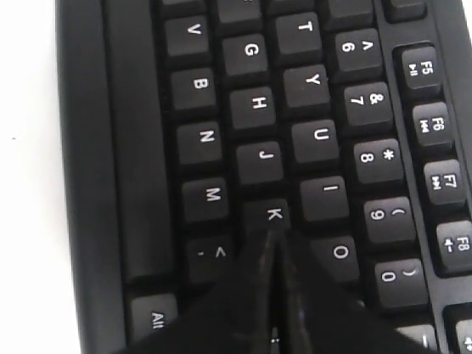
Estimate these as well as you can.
**Question:** gripper to the keyboard at 236,107: go left or go right?
a. left b. right
**Answer:** a.

**Question:** What's the camera's distance to the keyboard at 236,107?
a. 14 centimeters b. 7 centimeters
**Answer:** a.

